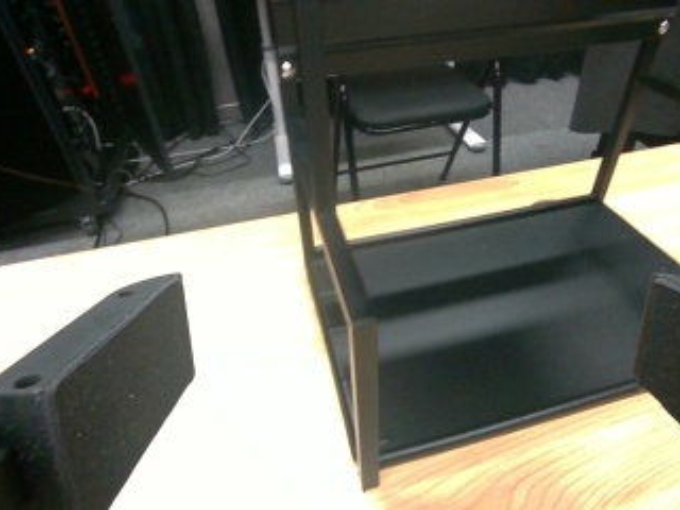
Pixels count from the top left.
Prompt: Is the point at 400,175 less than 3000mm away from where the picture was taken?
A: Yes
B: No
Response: A

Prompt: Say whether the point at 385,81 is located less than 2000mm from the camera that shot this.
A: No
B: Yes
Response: B

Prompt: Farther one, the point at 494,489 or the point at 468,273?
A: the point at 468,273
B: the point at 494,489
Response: A

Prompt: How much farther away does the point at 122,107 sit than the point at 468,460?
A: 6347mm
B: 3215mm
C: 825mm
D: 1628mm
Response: D

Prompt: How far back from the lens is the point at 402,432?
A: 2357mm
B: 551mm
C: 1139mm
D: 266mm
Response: D

